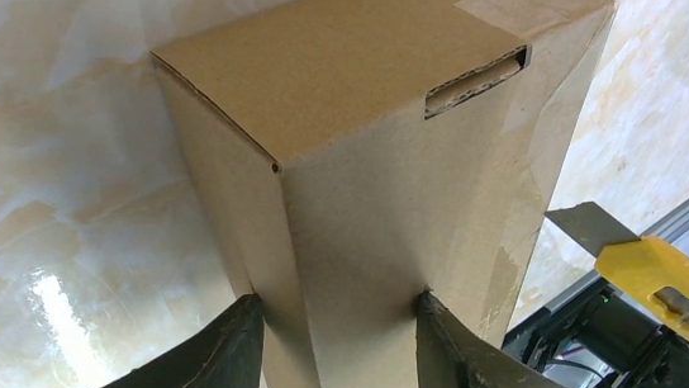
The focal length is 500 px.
Q: distance from fingertips to the yellow utility knife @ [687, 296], in centimeters? Round it.
A: Approximately 10 cm.
Q: the depth at the box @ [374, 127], in centimeters? Round it.
A: Approximately 8 cm.
